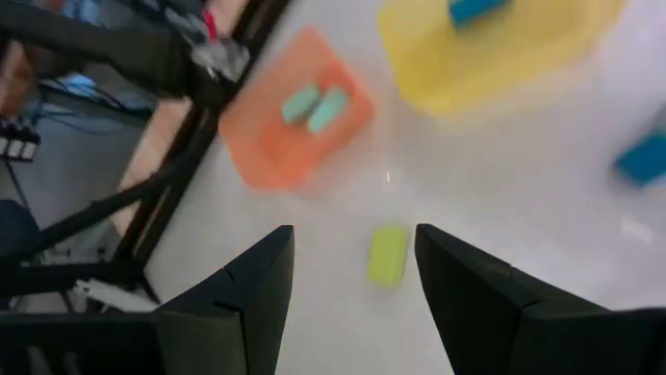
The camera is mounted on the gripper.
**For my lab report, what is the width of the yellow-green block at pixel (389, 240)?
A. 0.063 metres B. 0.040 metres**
B.

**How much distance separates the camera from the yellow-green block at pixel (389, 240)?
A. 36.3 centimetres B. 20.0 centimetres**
A.

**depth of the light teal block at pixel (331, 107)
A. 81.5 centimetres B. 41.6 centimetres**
B.

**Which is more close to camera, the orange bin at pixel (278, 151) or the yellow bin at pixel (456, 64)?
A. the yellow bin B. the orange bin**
A.

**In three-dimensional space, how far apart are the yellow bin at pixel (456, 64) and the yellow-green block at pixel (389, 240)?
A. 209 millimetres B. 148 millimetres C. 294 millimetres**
A.

